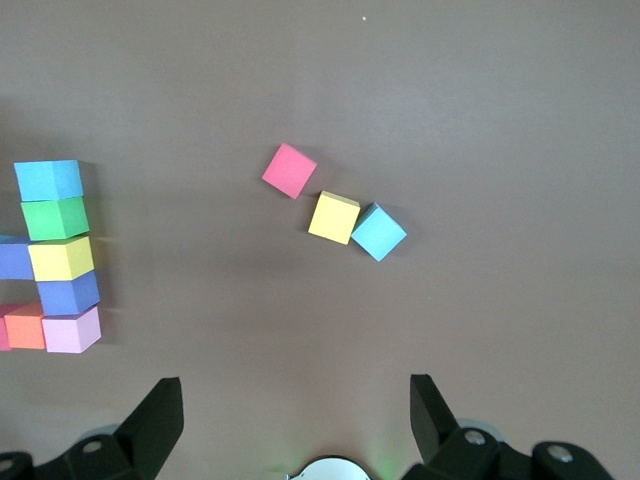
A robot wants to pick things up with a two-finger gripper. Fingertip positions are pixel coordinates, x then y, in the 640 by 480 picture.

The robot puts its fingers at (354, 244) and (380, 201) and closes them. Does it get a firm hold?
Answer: Yes

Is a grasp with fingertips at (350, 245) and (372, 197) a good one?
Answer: Yes

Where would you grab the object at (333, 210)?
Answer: [[346, 246], [368, 199]]

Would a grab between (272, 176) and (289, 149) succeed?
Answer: No

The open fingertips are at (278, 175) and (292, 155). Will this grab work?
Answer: No

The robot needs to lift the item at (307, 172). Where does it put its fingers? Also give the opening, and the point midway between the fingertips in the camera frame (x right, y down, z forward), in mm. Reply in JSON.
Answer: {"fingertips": [[270, 156], [313, 184]], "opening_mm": 79, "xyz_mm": [-46, -109, 593]}

